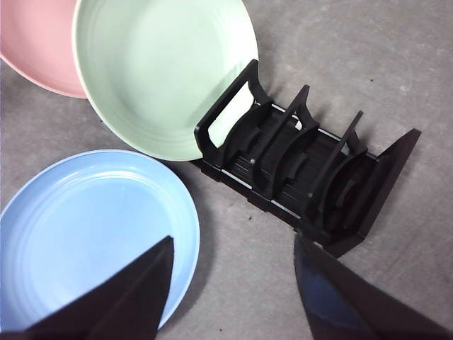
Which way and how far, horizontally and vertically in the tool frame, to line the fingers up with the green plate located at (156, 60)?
Left: 7.6 centimetres; up: 5.7 centimetres.
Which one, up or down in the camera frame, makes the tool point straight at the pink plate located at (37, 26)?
Up.
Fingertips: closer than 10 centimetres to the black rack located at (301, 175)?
No.
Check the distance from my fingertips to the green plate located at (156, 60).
Around 25.4 centimetres.
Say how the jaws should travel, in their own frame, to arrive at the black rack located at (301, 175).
Right: 7.4 centimetres; down: 5.9 centimetres; forward: 21.6 centimetres.
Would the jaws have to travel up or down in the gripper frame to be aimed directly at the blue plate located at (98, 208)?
Down.
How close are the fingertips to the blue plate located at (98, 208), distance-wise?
Around 25.3 centimetres.
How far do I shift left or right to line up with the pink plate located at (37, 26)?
Left: 21.0 centimetres.
